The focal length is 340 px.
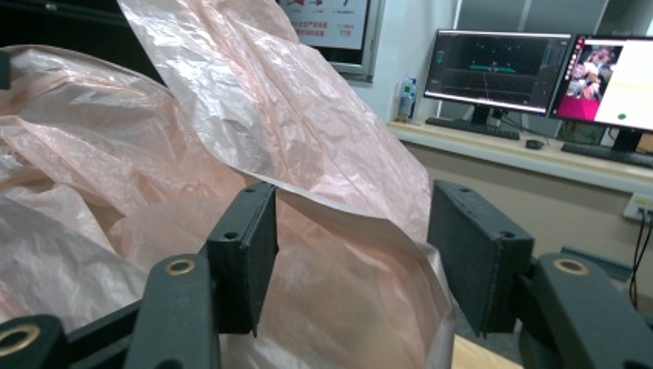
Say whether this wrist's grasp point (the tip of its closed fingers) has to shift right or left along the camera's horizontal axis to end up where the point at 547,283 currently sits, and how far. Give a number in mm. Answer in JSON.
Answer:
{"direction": "right", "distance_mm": 33}

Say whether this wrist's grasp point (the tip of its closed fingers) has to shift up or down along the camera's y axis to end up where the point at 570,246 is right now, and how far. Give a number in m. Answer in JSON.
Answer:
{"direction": "down", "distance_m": 0.232}

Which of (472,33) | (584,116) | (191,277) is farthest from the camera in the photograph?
(472,33)

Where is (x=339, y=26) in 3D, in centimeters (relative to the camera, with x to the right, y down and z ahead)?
(6.6, -74.2, 157.0)

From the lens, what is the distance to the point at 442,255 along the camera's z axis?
0.102 meters

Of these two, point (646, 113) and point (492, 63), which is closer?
point (646, 113)

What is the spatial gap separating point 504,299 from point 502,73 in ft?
6.006

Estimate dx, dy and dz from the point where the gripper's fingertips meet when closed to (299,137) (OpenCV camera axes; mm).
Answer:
(-23, -32, 69)

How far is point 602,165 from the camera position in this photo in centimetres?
121.9

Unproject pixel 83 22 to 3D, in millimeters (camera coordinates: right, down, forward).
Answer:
(-847, -569, 1164)

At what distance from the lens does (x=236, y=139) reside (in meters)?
0.169

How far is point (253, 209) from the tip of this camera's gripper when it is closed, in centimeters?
3.7

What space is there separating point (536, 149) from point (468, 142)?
0.258 meters

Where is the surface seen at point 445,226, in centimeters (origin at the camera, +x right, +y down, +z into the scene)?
(3.5, 1.3, 9.8)

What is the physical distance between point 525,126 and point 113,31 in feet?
6.728

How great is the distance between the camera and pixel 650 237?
1118 mm

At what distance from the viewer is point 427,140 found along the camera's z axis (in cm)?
147.7

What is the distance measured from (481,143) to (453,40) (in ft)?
2.162

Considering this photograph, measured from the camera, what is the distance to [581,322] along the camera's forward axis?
0.052 metres

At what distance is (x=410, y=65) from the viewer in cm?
160.8

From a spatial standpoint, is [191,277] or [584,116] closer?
[191,277]

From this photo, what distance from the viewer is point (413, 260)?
0.113 metres

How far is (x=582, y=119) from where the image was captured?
1.456 meters

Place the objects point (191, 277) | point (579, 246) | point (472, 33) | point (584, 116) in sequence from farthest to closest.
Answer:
point (472, 33)
point (584, 116)
point (579, 246)
point (191, 277)

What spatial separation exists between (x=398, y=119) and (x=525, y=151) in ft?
1.883

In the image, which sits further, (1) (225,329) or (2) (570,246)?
(2) (570,246)

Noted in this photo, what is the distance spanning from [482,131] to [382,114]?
482 millimetres
